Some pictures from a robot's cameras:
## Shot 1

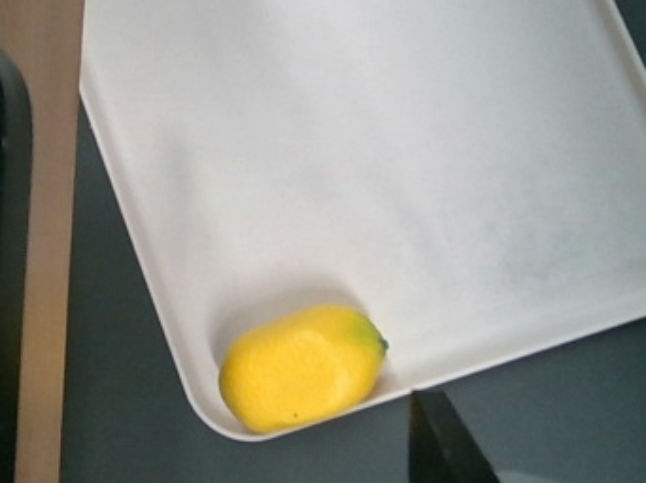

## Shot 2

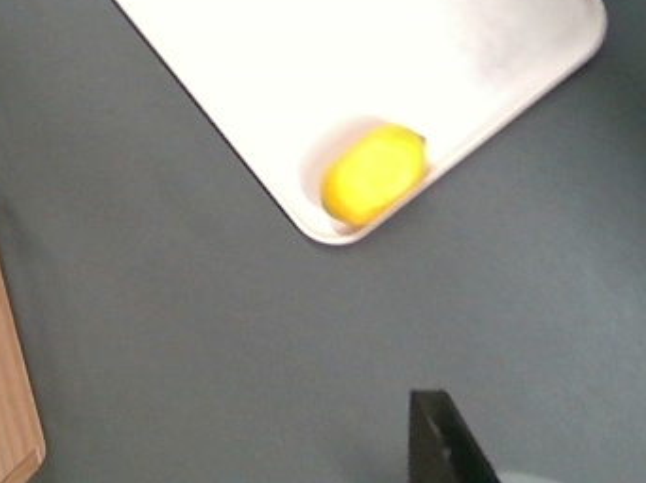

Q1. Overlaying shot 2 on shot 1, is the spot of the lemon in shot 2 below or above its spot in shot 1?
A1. above

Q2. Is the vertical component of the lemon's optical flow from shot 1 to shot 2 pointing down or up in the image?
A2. up

